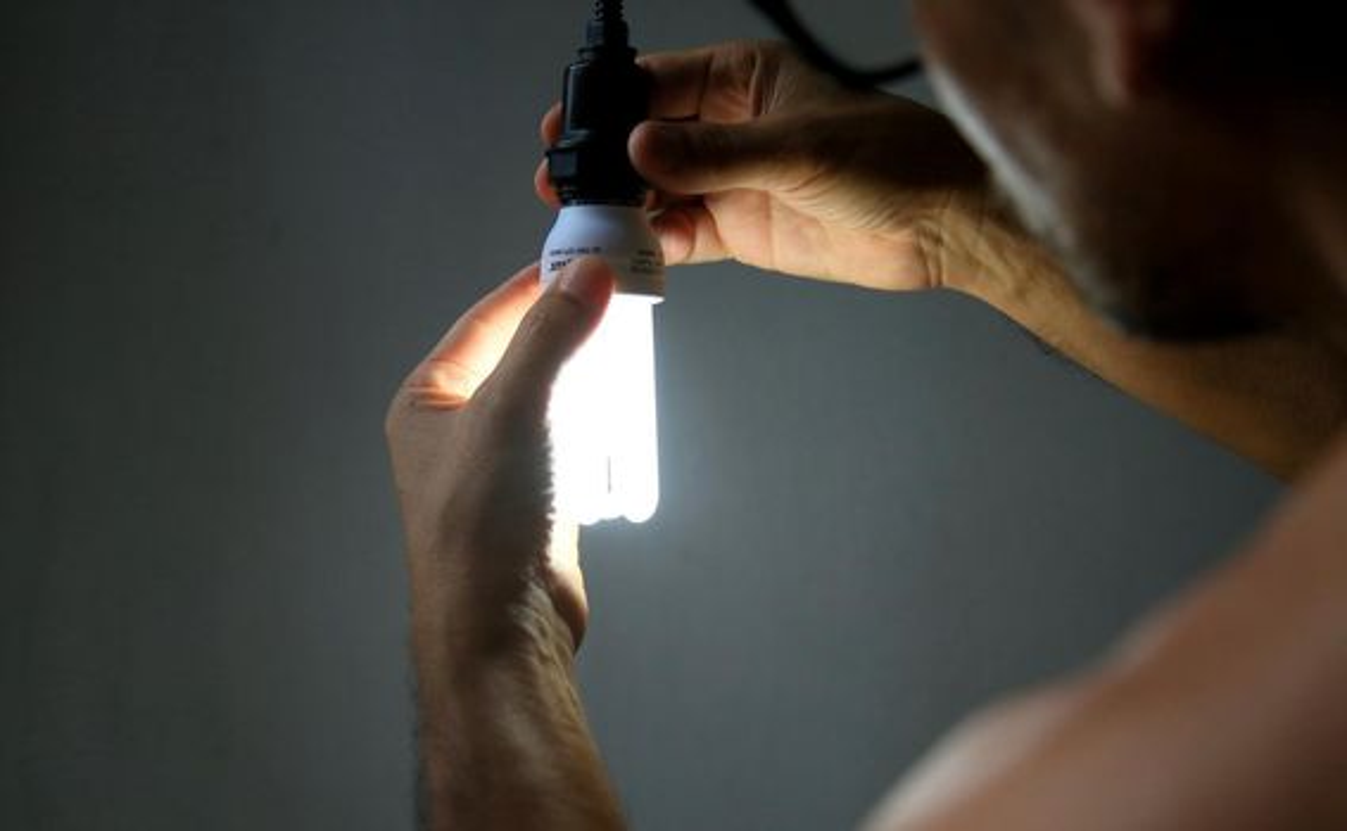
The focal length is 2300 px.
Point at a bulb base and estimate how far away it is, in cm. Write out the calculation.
Location: (609, 245)
Edge pixels: (552, 226), (663, 264)
Apparent size = √((663 − 552)² + (264 − 226)²) = 117 px
Real size ≈ 4.6 cm
Distance = focal length × real size / apparent size = 2300 × 4.6 / 117 = 90.4 cm
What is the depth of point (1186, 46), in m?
0.647
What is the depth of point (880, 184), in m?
1.042
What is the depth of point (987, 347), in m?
1.330
